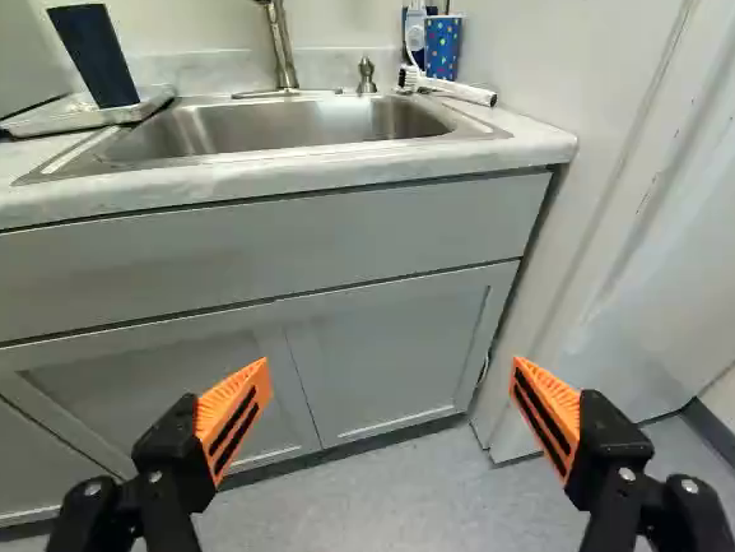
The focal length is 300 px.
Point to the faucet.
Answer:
[278, 42]

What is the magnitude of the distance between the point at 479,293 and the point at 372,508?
507 millimetres

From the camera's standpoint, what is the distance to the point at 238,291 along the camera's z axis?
1.326 ft

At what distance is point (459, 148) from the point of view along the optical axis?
0.371 m

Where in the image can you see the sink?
(249, 130)

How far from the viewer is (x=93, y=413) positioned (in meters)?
0.454

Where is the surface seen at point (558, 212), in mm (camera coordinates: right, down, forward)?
(249, -83, 387)

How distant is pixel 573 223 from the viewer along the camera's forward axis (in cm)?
36.0

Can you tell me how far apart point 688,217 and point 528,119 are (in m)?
0.238

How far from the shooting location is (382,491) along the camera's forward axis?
0.634 metres

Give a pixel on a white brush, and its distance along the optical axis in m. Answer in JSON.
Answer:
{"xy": [460, 91], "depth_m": 0.614}

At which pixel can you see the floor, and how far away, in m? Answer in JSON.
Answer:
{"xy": [350, 523], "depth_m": 0.591}

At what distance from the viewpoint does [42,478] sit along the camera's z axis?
0.495 m

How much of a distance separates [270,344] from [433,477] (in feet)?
1.634

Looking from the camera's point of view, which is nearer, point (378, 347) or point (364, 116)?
point (378, 347)

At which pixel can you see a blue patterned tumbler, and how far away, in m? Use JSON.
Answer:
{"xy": [441, 45], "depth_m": 0.636}

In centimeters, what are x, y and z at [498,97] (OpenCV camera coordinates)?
(21.8, -29.5, 51.2)

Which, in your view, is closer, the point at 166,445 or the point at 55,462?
the point at 166,445

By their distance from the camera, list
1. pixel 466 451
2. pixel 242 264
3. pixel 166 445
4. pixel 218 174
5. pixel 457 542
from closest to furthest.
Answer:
pixel 166 445
pixel 218 174
pixel 242 264
pixel 457 542
pixel 466 451

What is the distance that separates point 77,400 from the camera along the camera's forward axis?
0.436 m

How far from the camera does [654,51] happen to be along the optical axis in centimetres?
25.9

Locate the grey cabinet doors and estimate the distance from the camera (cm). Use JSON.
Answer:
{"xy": [377, 348], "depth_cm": 51.0}

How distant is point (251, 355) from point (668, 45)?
0.575 metres
